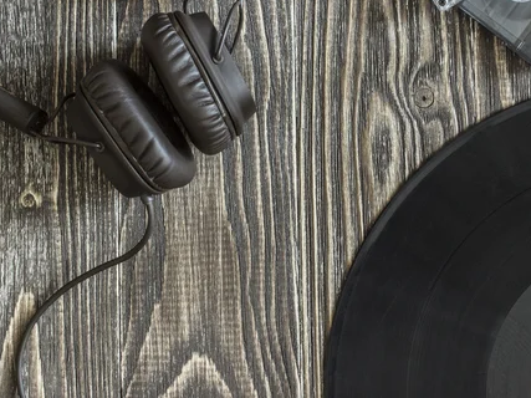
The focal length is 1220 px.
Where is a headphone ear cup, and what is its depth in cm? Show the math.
Pixel: (187, 85)
Edges: (152, 16), (221, 151)
Size in pixels = √((221 − 152)² + (151 − 16)²) = 152 px
Real size ≈ 6.8 cm
Distance from the camera = focal length × real size ÷ size in pixels = 1220 × 6.8 ÷ 152 = 54.6 cm
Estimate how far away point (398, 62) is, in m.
0.619
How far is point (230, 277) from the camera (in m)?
0.614
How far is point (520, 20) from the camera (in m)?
0.616
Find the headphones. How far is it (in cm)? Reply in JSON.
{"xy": [111, 82], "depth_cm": 54.9}
